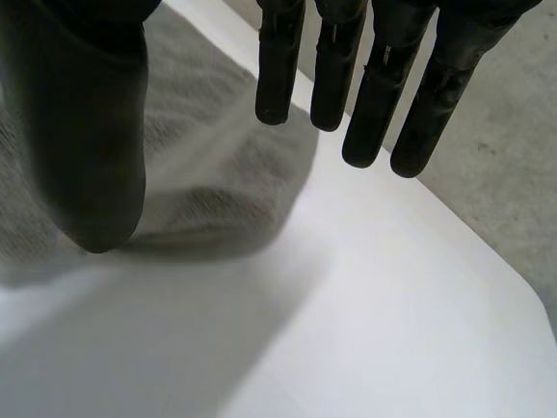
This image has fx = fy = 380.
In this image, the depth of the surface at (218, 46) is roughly 50.2 cm.
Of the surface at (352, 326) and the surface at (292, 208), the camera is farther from the surface at (292, 208).
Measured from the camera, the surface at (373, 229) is 38.6 cm away.
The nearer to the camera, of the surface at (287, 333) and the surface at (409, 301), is the surface at (287, 333).
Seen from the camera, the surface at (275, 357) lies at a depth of 19.8 cm.
